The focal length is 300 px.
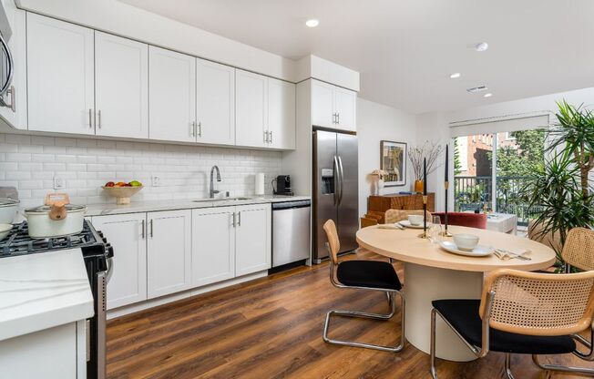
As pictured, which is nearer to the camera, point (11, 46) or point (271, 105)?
point (11, 46)

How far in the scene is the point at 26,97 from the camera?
223cm

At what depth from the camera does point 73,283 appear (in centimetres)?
76

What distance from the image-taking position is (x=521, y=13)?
2688 millimetres

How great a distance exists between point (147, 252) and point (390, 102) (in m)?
4.98

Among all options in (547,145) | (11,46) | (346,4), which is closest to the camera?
(11,46)

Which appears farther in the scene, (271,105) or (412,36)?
(271,105)

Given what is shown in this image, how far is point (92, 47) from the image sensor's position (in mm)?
2496

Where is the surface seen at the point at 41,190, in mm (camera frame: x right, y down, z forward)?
(-2145, 11, 2523)

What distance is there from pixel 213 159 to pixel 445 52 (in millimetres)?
3002

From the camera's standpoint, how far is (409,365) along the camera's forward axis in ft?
5.97

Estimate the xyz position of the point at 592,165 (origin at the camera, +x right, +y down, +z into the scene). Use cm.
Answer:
(281, -23, 285)

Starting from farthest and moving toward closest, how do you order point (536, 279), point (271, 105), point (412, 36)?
point (271, 105), point (412, 36), point (536, 279)

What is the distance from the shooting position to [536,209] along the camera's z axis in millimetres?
3025

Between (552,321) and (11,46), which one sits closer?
(552,321)

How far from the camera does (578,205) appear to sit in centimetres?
268

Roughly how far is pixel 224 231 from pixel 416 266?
71.8 inches

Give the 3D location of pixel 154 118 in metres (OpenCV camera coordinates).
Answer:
(-1.34, -0.66, 2.82)

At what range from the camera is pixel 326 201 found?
3.89 meters

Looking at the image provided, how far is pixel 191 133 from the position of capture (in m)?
3.05

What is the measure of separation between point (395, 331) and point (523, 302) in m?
1.16

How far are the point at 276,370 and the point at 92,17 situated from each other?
3009 millimetres

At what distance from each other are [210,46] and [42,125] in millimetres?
1671
